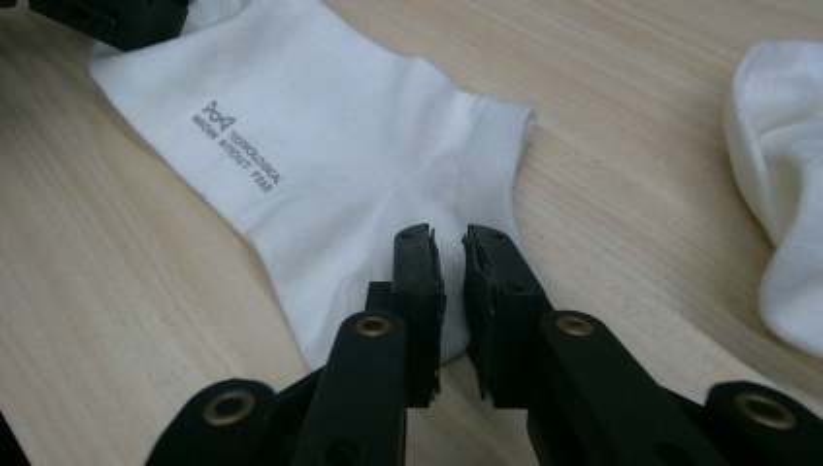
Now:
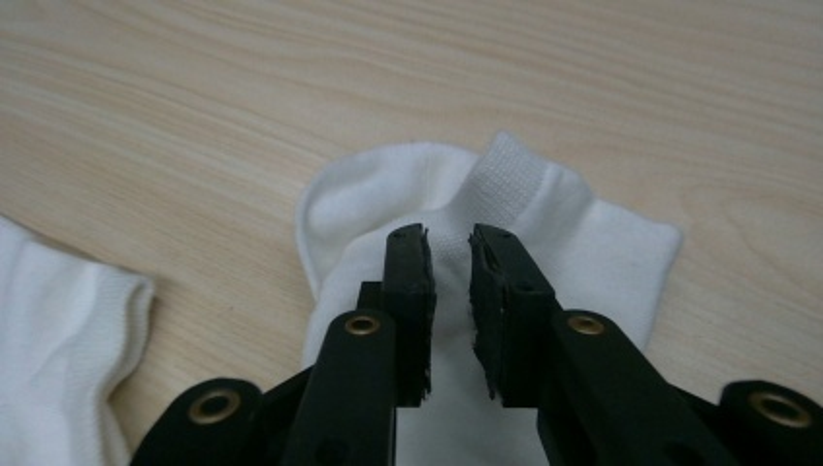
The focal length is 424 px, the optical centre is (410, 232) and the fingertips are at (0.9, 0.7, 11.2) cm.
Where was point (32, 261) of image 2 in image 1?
[417, 75]
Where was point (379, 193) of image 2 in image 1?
[805, 83]
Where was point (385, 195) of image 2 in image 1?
[810, 87]
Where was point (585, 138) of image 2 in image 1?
out of view
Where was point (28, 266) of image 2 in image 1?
[415, 78]
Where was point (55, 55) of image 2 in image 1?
out of view
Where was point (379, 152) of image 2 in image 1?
[797, 44]
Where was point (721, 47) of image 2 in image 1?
out of view
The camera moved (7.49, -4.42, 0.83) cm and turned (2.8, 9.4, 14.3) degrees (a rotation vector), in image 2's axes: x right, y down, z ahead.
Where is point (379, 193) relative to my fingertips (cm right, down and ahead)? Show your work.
In image 1: (805, 83)
Lens distortion: small
Corrected for the turn = (805, 83) rotated by (-2.8, -9.4, -14.3) degrees = (648, 49)
Disparity in x = 648 - 379 = 269 px
Pixels from centre = 648 - 410 = 238 px
Depth = (focal length × move right - pixels from centre × move ahead) / disparity = (424 × 7.49 - 238 × 0.83) / 269 = (3175.76 - 197.54) / 269 = 2978.22 / 269 = 11.1 cm
Right of the camera = (x - centre x) × depth / focal length = (379 - 410) × 11.1 / 424 = -0.8 cm
Down from the camera = (y - centre y) × depth / focal length = (193 - 232) × 11.1 / 424 = -1.0 cm
Offset = (right, down, depth) - fingertips = (-0.8, -1.0, 11.1) - (0.9, 0.7, 11.2) = (-1.7, -1.7, -0.1) cm
Would closing now pinch that exact spot? maybe
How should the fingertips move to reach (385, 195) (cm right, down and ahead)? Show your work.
In image 1: (810, 87)
Lens distortion: small
Corrected for the turn = (810, 87) rotated by (-2.8, -9.4, -14.3) degrees = (653, 52)
Disparity in x = 653 - 385 = 268 px
Pixels from centre = 653 - 410 = 243 px
Depth = (focal length × move right - pixels from centre × move ahead) / disparity = (424 × 7.49 - 243 × 0.83) / 268 = (3175.76 - 201.69) / 268 = 2974.07 / 268 = 11.1 cm
Right of the camera = (x - centre x) × depth / focal length = (385 - 410) × 11.1 / 424 = -0.7 cm
Down from the camera = (y - centre y) × depth / focal length = (195 - 232) × 11.1 / 424 = -1.0 cm
Offset = (right, down, depth) - fingertips = (-0.7, -1.0, 11.1) - (0.9, 0.7, 11.2) = (-1.6, -1.7, -0.1) cm
Would closing now pinch that exact spot? maybe
